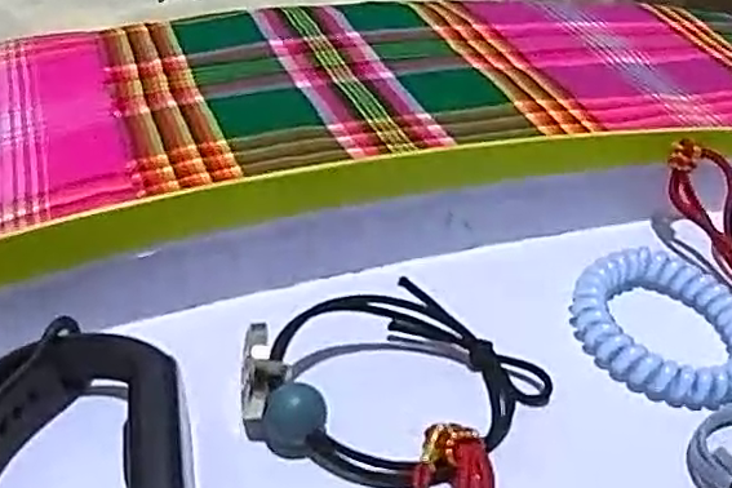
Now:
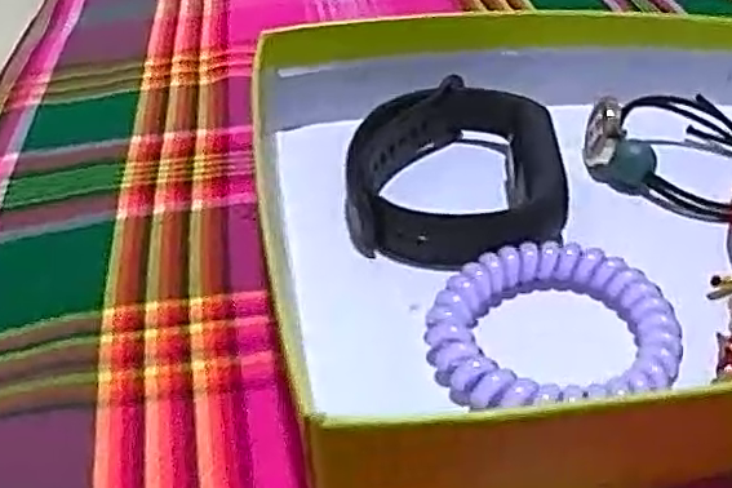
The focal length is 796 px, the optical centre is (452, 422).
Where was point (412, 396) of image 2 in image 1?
out of view
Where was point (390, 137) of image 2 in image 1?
out of view
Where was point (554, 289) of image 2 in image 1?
out of view
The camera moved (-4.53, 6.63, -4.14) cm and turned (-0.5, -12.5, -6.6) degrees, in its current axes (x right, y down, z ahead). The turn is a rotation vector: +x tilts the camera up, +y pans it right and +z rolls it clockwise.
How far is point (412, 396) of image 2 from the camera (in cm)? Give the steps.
In image 1: out of view, so can't triangulate
Depth ≈ 15.8 cm
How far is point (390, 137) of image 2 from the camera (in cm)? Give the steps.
In image 1: out of view, so can't triangulate
Depth ≈ 19.8 cm
